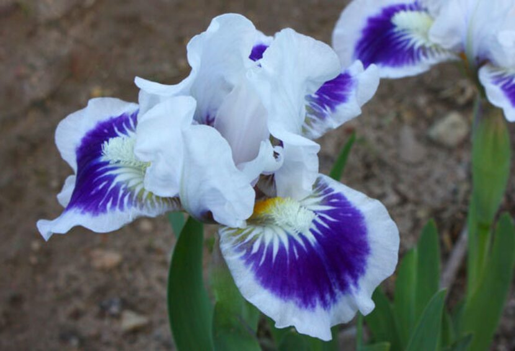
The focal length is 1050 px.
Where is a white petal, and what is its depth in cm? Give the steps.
Location: (313, 256)
Endpoints: (232, 276), (398, 235)
Apparent span = √((398 − 232)² + (276 − 235)²) = 171 px
Actual span ≈ 3.4 cm
Distance = focal length × actual span / apparent span = 1050 × 3.4 / 171 = 20.9 cm
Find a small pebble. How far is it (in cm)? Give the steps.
Location: (450, 130)
Endpoints: (432, 139), (467, 121)
Apparent span = √((467 − 432)² + (139 − 121)²) = 39 px
Actual span ≈ 1.6 cm
Distance = focal length × actual span / apparent span = 1050 × 1.6 / 39 = 43.1 cm
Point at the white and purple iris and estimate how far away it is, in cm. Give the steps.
Location: (241, 170)
Endpoints: (90, 101), (395, 260)
Apparent span = √((395 − 90)² + (260 − 101)²) = 344 px
Actual span ≈ 6.9 cm
Distance = focal length × actual span / apparent span = 1050 × 6.9 / 344 = 21.1 cm
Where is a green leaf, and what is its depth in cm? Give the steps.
Location: (427, 267)
Endpoints: (416, 319), (431, 220)
Apparent span = √((431 − 416)² + (319 − 220)²) = 100 px
Actual span ≈ 2.7 cm
Distance = focal length × actual span / apparent span = 1050 × 2.7 / 100 = 28.4 cm
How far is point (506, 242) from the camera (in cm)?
28.1
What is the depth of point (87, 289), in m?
0.360
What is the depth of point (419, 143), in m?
0.417
